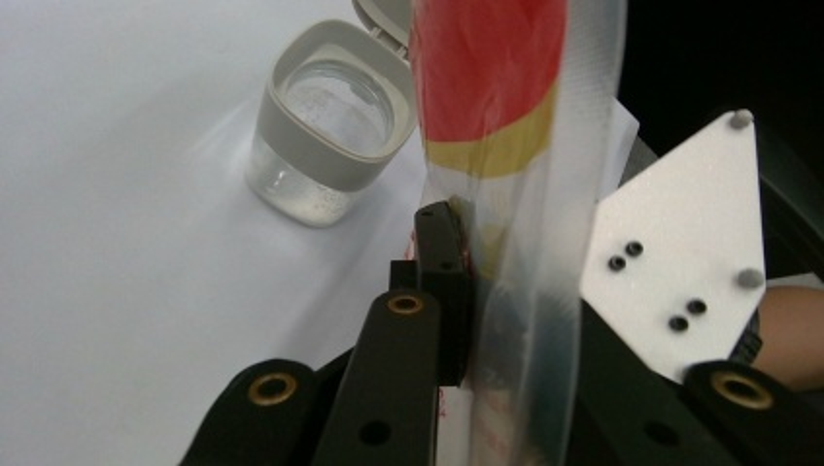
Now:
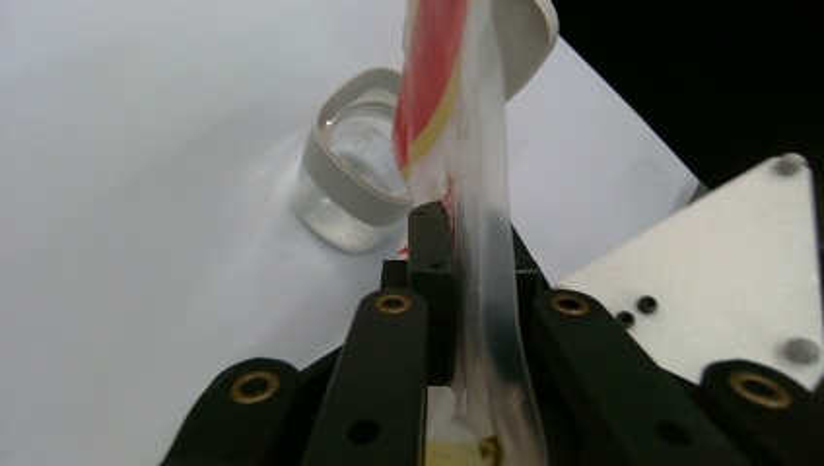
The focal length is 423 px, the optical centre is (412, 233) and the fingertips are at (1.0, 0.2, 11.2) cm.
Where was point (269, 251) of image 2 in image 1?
[229, 234]
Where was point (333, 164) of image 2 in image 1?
[296, 127]
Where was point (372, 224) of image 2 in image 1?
[342, 190]
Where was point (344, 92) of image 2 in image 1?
[295, 49]
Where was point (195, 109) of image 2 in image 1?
[120, 86]
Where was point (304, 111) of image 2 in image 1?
[246, 81]
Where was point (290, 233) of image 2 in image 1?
[250, 213]
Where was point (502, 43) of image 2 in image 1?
out of view
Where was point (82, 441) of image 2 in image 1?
out of view
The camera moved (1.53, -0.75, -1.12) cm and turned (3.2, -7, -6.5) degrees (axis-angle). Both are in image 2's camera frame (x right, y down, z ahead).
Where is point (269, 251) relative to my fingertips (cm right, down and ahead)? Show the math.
In image 1: (229, 234)
Lens distortion: small
Without the rotation = (229, 234) rotated by (-3.2, 7, 6.5) degrees = (287, 240)
Parallax in x = 287 - 269 = 18 px
Pixels from centre = 287 - 412 = -125 px
Depth = (focal length * move right - pixels from centre * move ahead) / parallax = (423 * 1.53 - (-125) * (-1.12)) / 18 = (647.19 - 140) / 18 = 507.19 / 18 = 28.2 cm
Right of the camera = (x - centre x) * depth / focal length = (269 - 412) * 28.2 / 423 = -9.5 cm
Down from the camera = (y - centre y) * depth / focal length = (251 - 233) * 28.2 / 423 = 1.2 cm
From the fingertips = (right, down, depth) - fingertips = (-9.5, 1.2, 28.2) - (1.0, 0.2, 11.2) = (-10.5, 1.0, 17.0) cm
Between the fingers? no
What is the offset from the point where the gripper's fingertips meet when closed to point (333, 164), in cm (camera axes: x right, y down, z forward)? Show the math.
In image 1: (296, 127)
Lens distortion: small
Without the rotation = (296, 127) rotated by (-3.2, 7, 6.5) degrees = (362, 145)
Parallax in x = 362 - 333 = 29 px
Pixels from centre = 362 - 412 = -50 px
Depth = (focal length * move right - pixels from centre * move ahead) / parallax = (423 * 1.53 - (-50) * (-1.12)) / 29 = (647.19 - 56) / 29 = 591.19 / 29 = 20.4 cm
Right of the camera = (x - centre x) * depth / focal length = (333 - 412) * 20.4 / 423 = -3.8 cm
Down from the camera = (y - centre y) * depth / focal length = (164 - 233) * 20.4 / 423 = -3.3 cm
From the fingertips = (right, down, depth) - fingertips = (-3.8, -3.3, 20.4) - (1.0, 0.2, 11.2) = (-4.8, -3.5, 9.2) cm
Between the fingers? no
